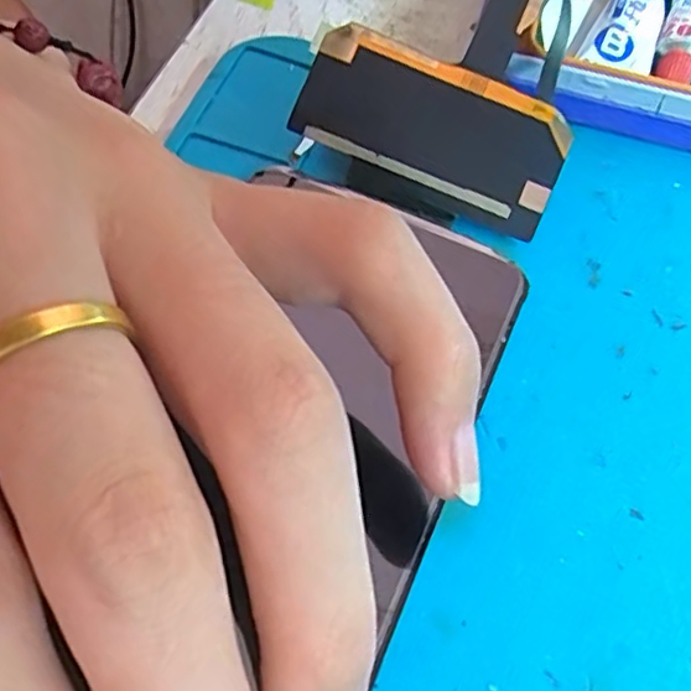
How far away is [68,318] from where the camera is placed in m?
0.088

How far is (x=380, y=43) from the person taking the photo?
175 mm

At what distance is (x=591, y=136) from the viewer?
200 mm

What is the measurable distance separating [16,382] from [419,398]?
5.7 cm

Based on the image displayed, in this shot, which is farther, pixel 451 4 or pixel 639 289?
pixel 451 4

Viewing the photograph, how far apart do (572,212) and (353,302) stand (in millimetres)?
91

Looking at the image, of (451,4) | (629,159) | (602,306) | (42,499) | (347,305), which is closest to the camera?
(42,499)

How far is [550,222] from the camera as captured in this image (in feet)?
0.583

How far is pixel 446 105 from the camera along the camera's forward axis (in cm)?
17.8

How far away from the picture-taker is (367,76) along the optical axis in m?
0.178

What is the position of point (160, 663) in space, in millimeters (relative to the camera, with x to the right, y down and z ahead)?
(-21, 36, 85)

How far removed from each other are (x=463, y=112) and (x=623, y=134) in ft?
0.173

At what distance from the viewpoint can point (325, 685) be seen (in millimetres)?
98

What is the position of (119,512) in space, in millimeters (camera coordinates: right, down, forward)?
(-25, 19, 83)

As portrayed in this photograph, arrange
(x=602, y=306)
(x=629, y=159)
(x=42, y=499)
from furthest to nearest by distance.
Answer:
(x=629, y=159), (x=602, y=306), (x=42, y=499)

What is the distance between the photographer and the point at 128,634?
0.274ft

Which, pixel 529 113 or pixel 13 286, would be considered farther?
pixel 529 113

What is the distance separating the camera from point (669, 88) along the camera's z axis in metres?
0.191

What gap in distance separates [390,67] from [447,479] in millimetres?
109

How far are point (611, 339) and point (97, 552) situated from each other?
12.1 cm

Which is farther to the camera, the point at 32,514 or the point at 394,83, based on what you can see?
the point at 394,83

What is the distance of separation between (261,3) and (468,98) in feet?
0.287

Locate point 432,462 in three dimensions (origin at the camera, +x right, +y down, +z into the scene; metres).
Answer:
(0.014, 0.018, 0.115)
